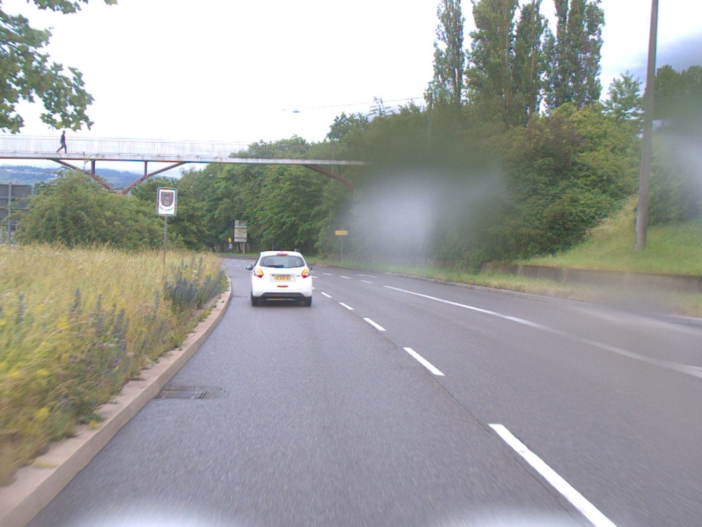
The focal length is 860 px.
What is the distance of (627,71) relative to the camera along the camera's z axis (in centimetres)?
4997

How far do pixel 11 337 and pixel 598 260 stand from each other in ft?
82.3

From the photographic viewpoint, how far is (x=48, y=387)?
693 centimetres

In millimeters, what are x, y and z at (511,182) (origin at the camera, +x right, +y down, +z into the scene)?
(7388, -3565, 39587)

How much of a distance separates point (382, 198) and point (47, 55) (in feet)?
150

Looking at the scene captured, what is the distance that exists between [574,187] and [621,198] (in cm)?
227

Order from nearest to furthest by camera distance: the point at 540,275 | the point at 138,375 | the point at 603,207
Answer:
1. the point at 138,375
2. the point at 540,275
3. the point at 603,207

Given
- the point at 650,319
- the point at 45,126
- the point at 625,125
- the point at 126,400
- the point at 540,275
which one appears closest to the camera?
the point at 126,400

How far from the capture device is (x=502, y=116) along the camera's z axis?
65809 millimetres

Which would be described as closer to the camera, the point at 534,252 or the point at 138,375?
the point at 138,375

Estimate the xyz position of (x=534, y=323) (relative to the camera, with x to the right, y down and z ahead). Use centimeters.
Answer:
(395, 123, 1864)

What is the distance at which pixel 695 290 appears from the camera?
74.1 feet

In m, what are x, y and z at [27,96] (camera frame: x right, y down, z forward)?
(-5.04, -2.48, 13.25)

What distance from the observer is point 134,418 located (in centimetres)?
769

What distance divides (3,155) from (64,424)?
6202 centimetres

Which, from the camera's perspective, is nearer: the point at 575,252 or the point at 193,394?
the point at 193,394

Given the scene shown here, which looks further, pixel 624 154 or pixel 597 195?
pixel 624 154

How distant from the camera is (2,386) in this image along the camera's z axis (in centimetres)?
558

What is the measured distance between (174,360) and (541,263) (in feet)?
85.0

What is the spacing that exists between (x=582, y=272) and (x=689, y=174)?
16.8 feet

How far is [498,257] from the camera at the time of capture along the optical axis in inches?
1638

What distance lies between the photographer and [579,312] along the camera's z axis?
2222 cm

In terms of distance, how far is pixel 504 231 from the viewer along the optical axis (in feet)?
126
